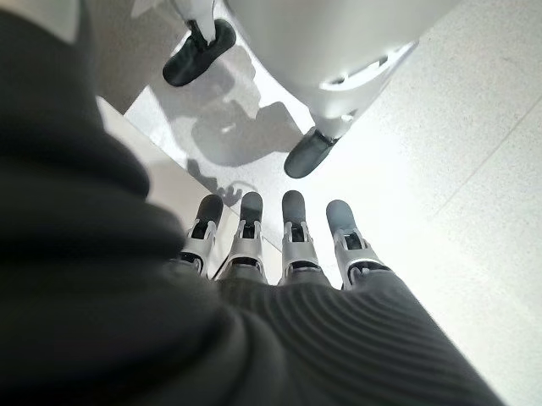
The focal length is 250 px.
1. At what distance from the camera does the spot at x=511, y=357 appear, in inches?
19in
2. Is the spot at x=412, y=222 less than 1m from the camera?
yep
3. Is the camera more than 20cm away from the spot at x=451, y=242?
yep
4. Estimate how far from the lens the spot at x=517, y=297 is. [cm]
48cm
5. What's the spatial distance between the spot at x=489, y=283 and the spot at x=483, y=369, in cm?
18cm
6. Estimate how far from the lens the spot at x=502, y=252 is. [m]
0.48m
